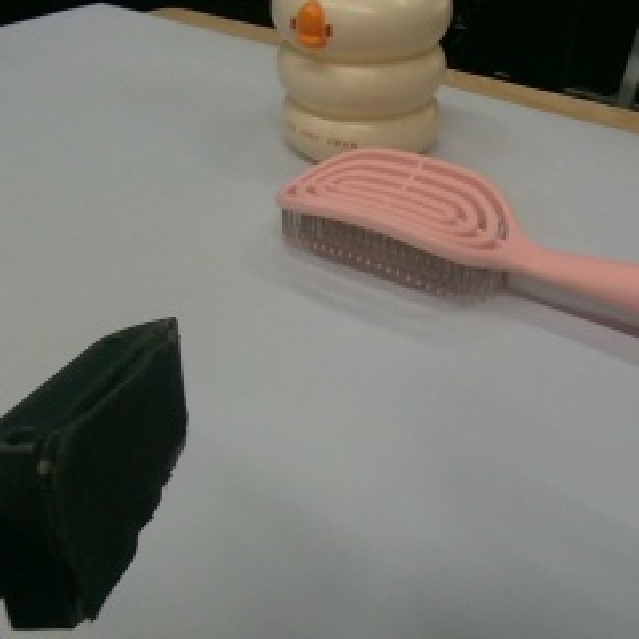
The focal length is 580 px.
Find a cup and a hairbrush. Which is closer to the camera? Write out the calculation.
Cup: pixel (363, 81), depth ≈ 31.7 cm
Hairbrush: pixel (432, 240), depth ≈ 24.5 cm
Depths: 24.5 < 31.7
Answer: hairbrush
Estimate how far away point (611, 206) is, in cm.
33.1
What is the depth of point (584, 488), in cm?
19.2
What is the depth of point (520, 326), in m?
0.253
